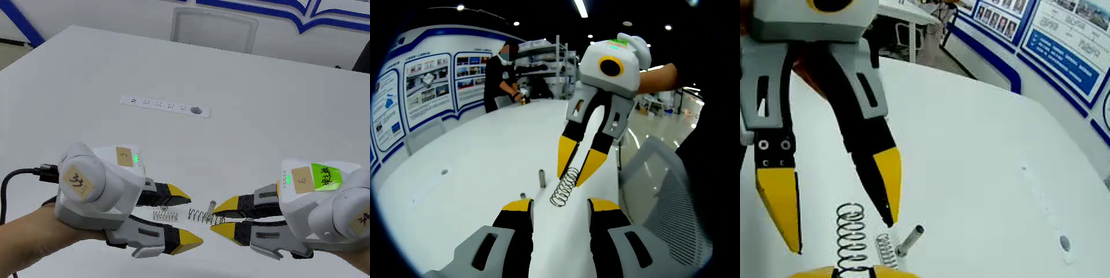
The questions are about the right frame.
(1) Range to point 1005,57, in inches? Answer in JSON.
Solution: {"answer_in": 117.5}
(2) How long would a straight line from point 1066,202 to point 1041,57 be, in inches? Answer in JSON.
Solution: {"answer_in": 91.7}
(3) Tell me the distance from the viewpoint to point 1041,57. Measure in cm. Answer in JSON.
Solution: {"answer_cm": 244.7}
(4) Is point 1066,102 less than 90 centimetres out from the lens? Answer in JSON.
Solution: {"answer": false}
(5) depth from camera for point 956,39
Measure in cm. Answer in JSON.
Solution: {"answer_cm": 394.6}
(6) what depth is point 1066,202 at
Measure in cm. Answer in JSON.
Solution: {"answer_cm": 57.8}
